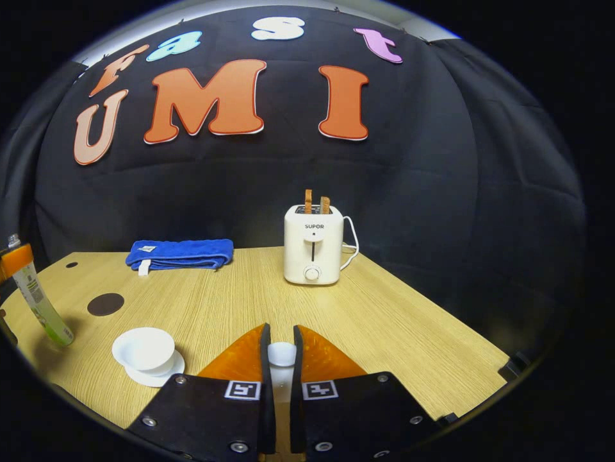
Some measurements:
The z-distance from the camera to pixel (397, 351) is 23.4 cm.
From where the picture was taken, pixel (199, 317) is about 30.9 cm away.
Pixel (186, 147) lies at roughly 51.4 cm from the camera.
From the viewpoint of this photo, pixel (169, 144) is 49.2 cm away.
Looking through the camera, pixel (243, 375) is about 6.8 cm away.
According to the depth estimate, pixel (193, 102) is 45.3 cm from the camera.
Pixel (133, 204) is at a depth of 52.4 cm.
